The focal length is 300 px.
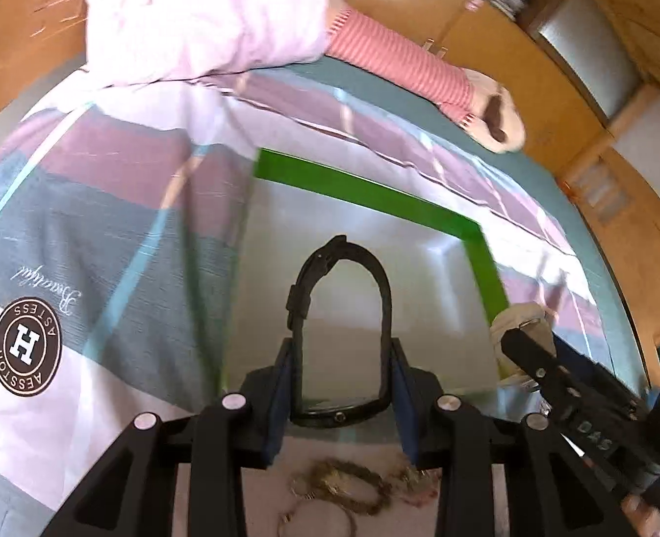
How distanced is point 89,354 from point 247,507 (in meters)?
0.154

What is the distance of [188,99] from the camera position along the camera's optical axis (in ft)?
1.173

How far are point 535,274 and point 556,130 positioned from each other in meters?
1.153

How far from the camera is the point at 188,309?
0.218 meters

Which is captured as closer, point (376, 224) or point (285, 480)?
point (285, 480)

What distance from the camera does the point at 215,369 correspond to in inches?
8.08

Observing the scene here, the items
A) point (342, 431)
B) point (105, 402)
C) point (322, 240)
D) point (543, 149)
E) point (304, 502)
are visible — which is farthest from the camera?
point (543, 149)

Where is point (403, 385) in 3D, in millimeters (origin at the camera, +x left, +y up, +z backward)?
(-23, -37, -89)

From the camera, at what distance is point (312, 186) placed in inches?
11.22

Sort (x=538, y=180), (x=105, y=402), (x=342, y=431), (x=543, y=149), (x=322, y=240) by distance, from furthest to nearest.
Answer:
(x=543, y=149) → (x=538, y=180) → (x=322, y=240) → (x=342, y=431) → (x=105, y=402)

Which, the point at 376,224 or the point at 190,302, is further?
the point at 376,224

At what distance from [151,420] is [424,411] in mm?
75

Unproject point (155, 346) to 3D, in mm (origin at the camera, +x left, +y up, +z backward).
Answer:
(131, -58, -192)

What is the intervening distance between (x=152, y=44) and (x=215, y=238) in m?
0.351

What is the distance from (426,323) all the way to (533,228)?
0.551 meters

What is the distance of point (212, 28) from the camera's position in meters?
0.342

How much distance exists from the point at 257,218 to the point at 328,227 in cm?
7.8

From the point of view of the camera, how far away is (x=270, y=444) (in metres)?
0.067

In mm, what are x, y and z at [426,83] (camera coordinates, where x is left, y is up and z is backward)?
(-295, 574, -775)

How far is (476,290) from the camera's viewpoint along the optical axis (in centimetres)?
32.6

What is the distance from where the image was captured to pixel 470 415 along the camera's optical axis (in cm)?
6.6

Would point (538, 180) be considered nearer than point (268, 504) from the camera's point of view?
No

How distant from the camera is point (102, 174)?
242mm
